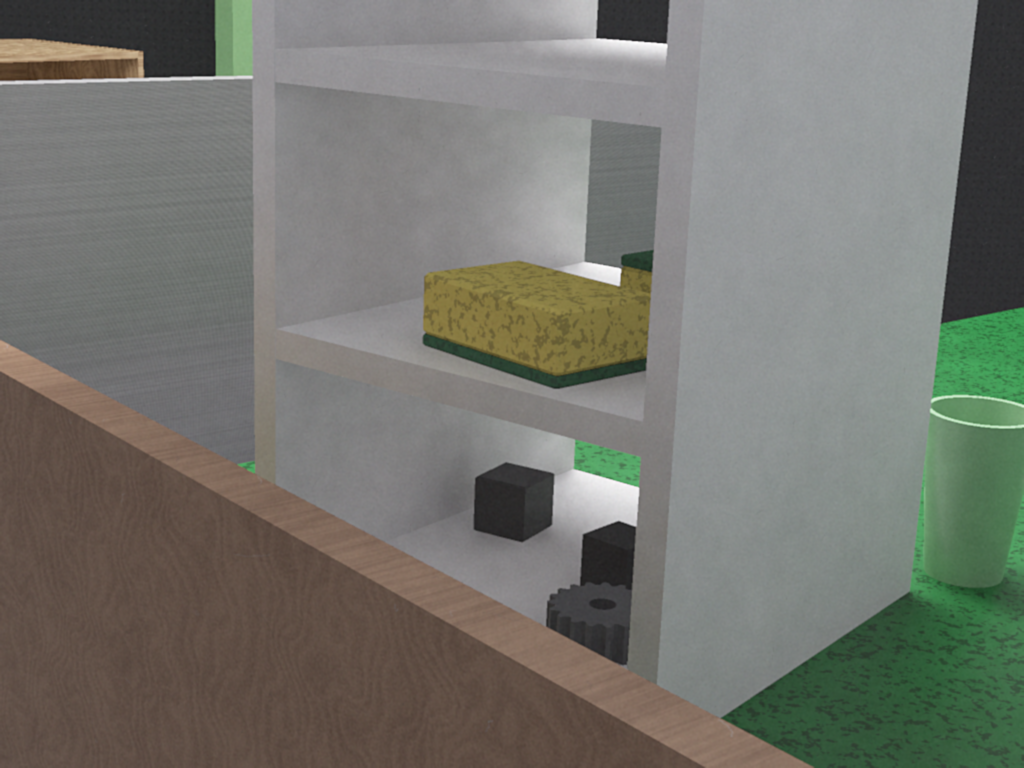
What distance separates the cup at column 972, row 488 from the camera? Use a full sentence.

Seen from the camera, the cup at column 972, row 488 lies at a depth of 0.885 metres.

At what distance from the camera does the block at column 513, row 501 appear? Use a full sentence.

In this image, the depth of the block at column 513, row 501 is roughly 0.900 metres.

What's the camera's distance to the gear at column 593, row 618? Use a full sentence.

From where the picture was taken, the gear at column 593, row 618 is about 0.755 metres away.

the sponge at column 537, row 322 further than 1 metre from cam
Write 1 for yes and 0 for no.

0

Next, the distance between the surface at column 526, row 604 and the sponge at column 537, row 322. Use a full sentence.

The estimated distance from the sponge at column 537, row 322 to the surface at column 526, row 604 is 0.183 metres.

quick q: the surface at column 526, row 604 under 2 metres from the cam? Write 1 for yes and 0 for no.

1

